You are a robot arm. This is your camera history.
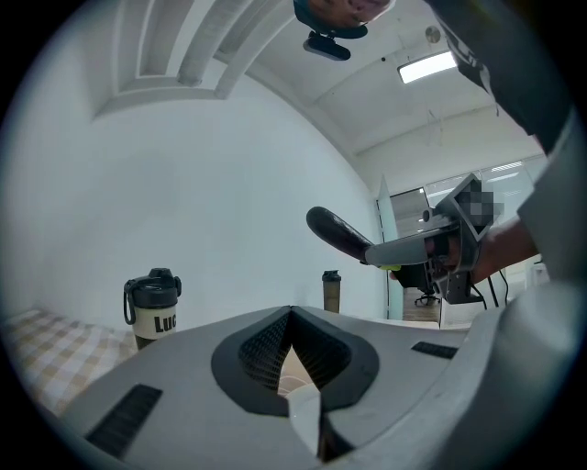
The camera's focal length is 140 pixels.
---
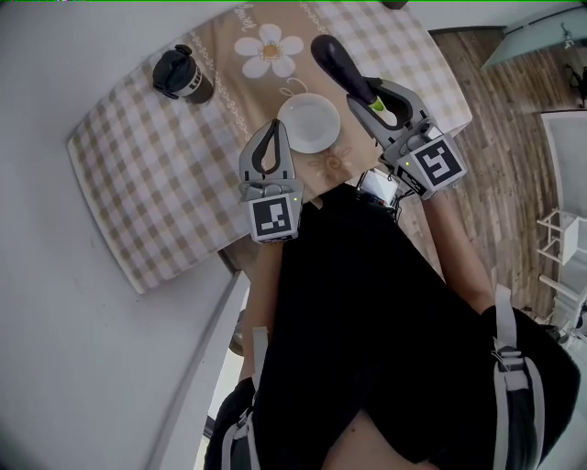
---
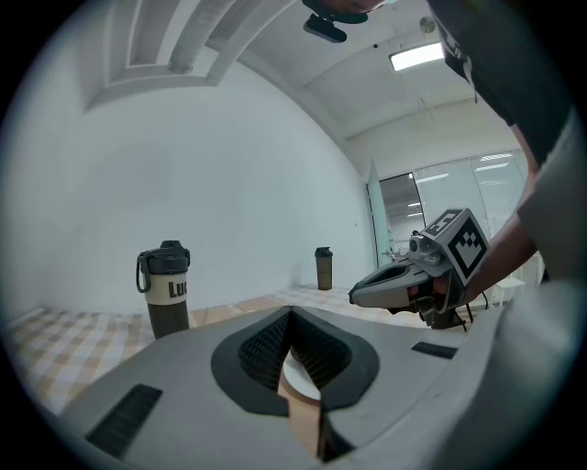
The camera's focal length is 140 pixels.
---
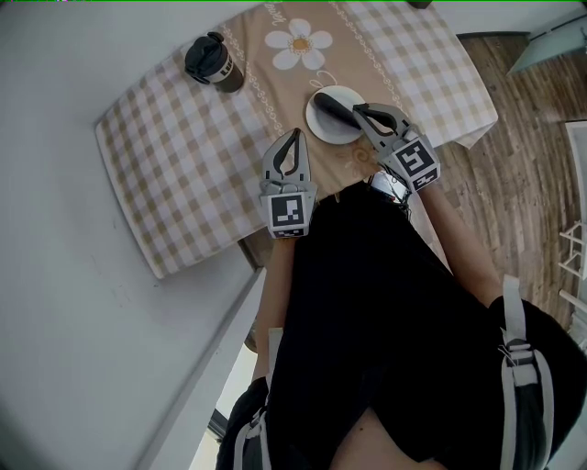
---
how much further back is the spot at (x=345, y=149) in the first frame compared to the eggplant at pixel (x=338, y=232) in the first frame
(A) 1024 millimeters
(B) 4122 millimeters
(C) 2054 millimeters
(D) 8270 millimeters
C

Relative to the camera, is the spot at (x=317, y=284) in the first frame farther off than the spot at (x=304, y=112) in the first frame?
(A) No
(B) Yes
A

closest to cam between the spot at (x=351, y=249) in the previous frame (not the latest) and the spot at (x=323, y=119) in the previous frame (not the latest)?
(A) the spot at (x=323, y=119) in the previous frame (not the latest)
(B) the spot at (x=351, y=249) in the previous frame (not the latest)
B

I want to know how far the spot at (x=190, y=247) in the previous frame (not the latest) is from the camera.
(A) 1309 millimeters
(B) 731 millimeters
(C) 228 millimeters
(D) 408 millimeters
D

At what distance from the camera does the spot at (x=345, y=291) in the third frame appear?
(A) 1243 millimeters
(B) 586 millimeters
B

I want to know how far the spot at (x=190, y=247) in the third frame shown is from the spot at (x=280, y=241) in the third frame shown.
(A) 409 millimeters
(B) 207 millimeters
A

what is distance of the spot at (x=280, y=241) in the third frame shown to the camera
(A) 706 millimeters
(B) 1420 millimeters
A

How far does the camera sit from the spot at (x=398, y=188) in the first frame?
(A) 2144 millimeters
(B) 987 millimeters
A

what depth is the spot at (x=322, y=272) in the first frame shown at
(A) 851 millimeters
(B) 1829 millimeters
A

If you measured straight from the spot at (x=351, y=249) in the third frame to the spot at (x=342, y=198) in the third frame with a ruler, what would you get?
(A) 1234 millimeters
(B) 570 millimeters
B

